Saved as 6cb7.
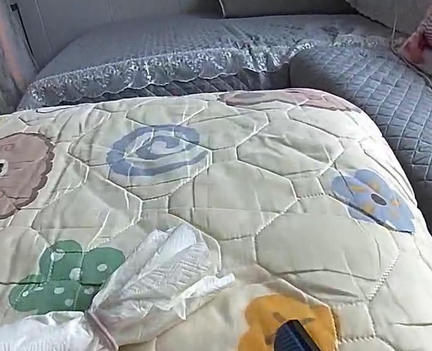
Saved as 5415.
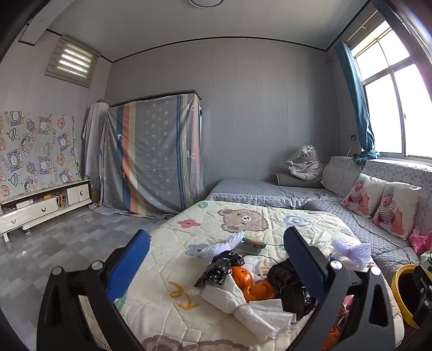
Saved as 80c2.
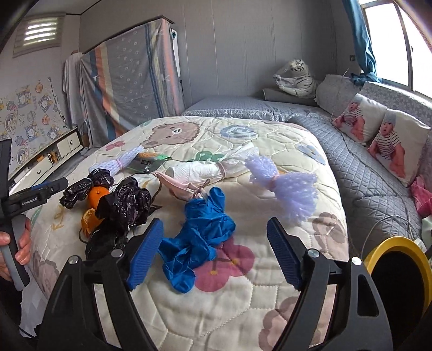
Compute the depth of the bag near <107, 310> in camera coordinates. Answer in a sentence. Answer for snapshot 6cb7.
The camera is 7.8 in from the bag near <107, 310>.

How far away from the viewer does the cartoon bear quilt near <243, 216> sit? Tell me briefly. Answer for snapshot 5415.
26.7 in or so.

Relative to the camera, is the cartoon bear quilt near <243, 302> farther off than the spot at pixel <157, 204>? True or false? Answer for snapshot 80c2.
false

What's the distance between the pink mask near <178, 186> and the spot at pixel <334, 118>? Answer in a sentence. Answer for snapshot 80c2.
It's about 60.6 in.

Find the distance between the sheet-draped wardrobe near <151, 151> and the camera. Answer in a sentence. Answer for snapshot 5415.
It's 80.4 in away.

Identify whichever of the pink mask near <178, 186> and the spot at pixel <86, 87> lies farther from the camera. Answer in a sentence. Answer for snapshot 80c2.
I think the spot at pixel <86, 87>.

